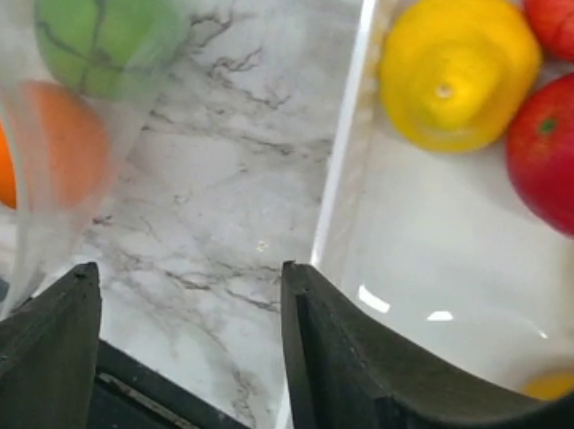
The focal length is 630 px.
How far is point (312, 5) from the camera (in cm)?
34.9
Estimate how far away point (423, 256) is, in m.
0.35
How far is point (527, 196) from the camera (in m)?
0.28
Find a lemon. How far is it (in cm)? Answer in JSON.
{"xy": [455, 67], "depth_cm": 24.9}
